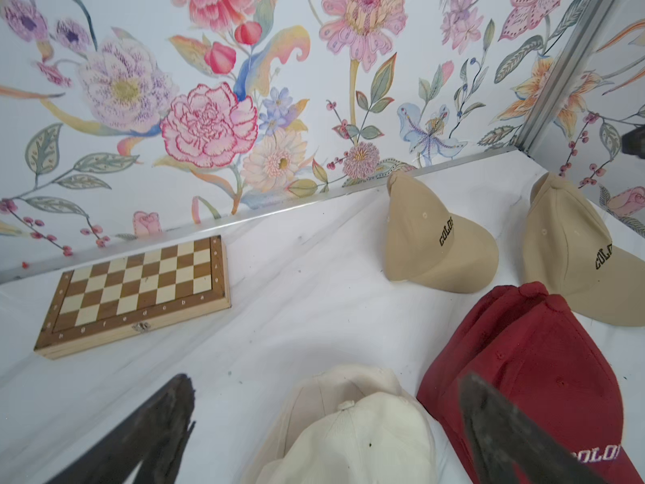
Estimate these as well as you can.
What vertical correction in the tool frame aligns the tool tip with the cream cap at <356, 438>? Tell me briefly. Looks like 13.6 cm down.
Still short of the cream cap at <356, 438> after the jaws advance 2 cm straight ahead? yes
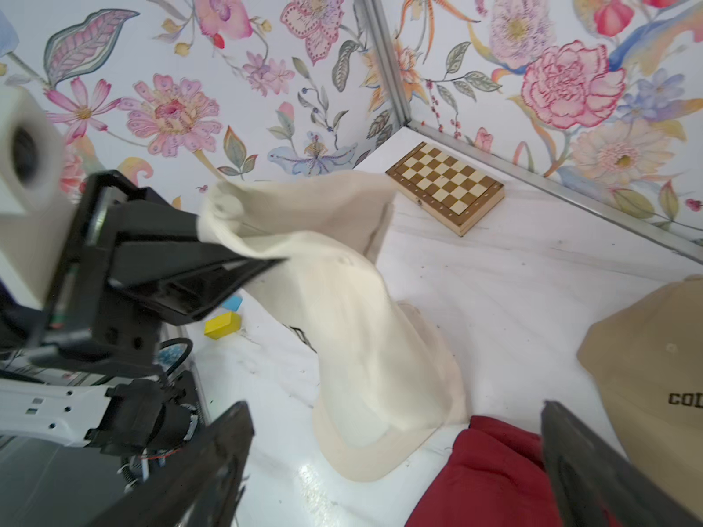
What vertical correction in the tool frame aligns the tool tip with the dark red cap at <489, 474>? Tell me briefly. Looks like 22.0 cm down.
Still short of the dark red cap at <489, 474> after the jaws advance 5 cm straight ahead? yes
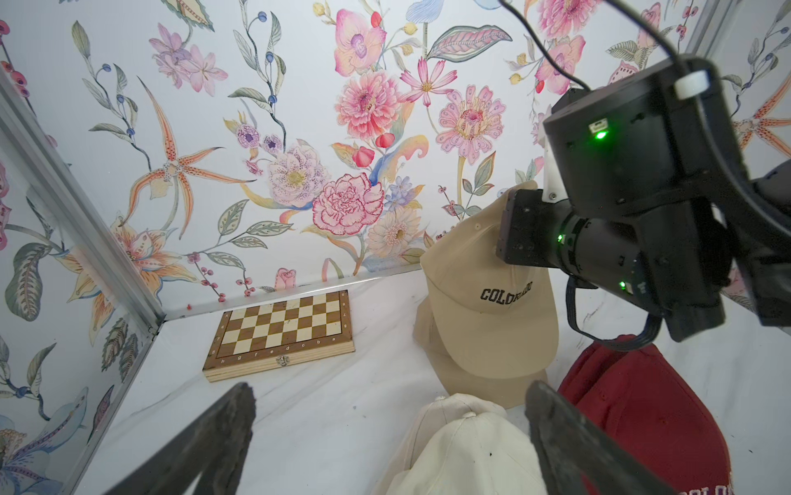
What vertical correction in the tool frame aligns the tool tip with the cream cap at <466, 453>? Tell me briefly. Looks like 18.9 cm down.
Still short of the cream cap at <466, 453> after the jaws advance 20 cm straight ahead? no
